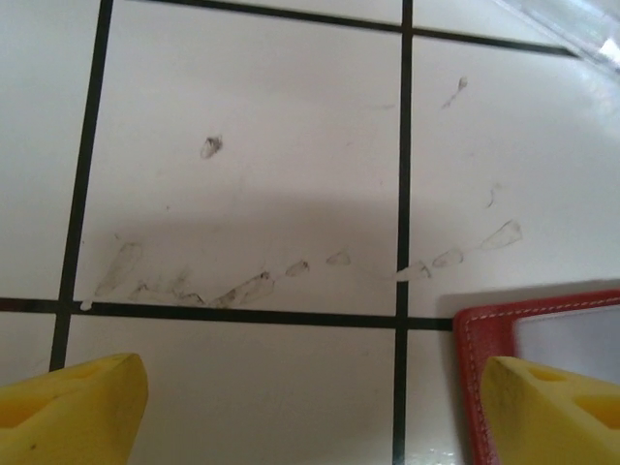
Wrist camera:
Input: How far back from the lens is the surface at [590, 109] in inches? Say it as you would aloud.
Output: five inches
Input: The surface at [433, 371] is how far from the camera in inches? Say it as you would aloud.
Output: five inches
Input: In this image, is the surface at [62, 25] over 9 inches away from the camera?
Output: no
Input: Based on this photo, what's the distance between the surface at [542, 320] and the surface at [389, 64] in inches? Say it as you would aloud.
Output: four inches
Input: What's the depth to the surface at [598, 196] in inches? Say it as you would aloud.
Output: five inches
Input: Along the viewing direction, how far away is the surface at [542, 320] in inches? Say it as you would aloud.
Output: five inches
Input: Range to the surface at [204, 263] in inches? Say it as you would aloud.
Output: five inches
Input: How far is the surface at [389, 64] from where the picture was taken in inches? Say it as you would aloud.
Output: five inches
